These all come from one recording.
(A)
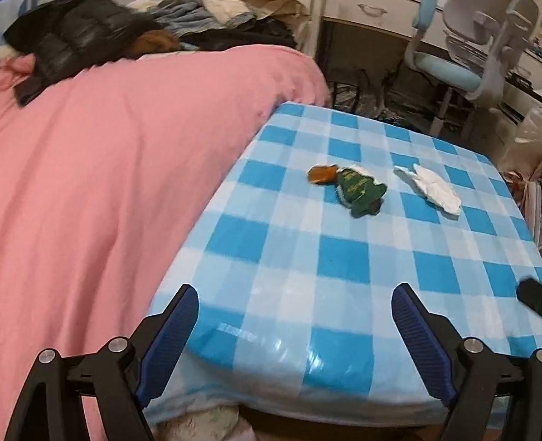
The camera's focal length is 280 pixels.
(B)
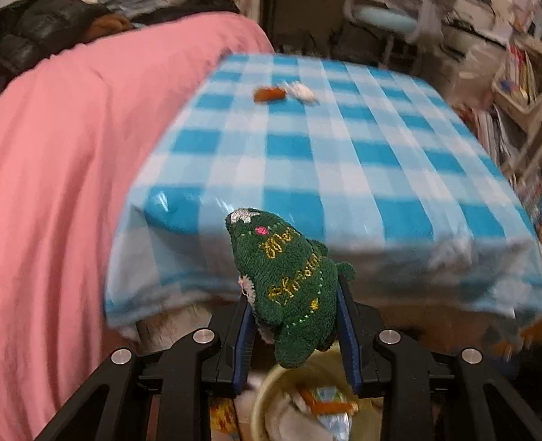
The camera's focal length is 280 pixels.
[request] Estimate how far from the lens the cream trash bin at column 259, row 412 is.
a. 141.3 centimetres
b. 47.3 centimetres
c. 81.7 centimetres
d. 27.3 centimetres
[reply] d. 27.3 centimetres
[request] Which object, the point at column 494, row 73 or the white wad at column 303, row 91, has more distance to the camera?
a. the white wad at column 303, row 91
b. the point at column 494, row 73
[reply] b. the point at column 494, row 73
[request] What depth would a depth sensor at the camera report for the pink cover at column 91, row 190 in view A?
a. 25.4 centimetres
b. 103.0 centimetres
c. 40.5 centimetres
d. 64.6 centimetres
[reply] a. 25.4 centimetres
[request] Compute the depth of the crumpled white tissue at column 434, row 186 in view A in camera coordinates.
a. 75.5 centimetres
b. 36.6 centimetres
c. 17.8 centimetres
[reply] b. 36.6 centimetres
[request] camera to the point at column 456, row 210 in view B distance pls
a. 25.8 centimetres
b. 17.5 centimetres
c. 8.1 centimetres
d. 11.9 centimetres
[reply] a. 25.8 centimetres
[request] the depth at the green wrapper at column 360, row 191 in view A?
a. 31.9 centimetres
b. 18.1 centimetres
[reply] a. 31.9 centimetres
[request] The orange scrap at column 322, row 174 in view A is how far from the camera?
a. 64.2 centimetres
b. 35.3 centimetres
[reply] b. 35.3 centimetres
